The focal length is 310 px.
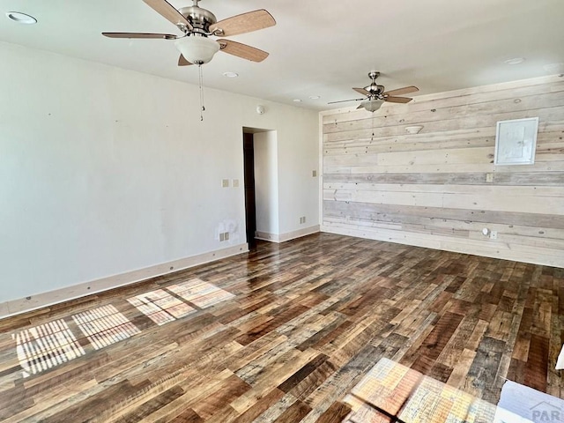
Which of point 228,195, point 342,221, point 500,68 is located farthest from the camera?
point 342,221

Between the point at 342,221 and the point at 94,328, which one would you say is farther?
the point at 342,221

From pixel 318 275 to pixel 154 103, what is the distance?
3.05 meters

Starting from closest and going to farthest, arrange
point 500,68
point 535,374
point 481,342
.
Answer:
point 535,374 < point 481,342 < point 500,68

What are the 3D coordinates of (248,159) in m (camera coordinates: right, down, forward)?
(-0.71, -1.08, 6.42)

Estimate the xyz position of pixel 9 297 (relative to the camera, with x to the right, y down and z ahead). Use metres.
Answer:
(-2.68, 0.84, 3.01)

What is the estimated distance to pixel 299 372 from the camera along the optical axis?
2119mm

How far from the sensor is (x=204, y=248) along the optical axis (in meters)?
4.60

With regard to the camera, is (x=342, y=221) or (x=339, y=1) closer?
(x=339, y=1)

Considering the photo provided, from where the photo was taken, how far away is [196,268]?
173 inches

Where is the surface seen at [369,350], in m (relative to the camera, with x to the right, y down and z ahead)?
(0.68, 1.07, 2.37)

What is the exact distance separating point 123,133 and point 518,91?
526 cm

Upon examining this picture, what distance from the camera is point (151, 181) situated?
3936 millimetres

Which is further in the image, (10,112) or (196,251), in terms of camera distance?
(196,251)

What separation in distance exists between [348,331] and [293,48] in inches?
106

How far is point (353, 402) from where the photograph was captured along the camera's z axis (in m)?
1.85

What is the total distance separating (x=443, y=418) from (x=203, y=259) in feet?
11.7

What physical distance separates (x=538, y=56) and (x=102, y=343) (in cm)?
518

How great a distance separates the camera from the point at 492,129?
452 cm

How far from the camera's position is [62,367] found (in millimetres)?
2234

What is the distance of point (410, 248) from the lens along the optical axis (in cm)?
531

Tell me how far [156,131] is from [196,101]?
2.53ft

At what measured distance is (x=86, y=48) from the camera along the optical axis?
297cm
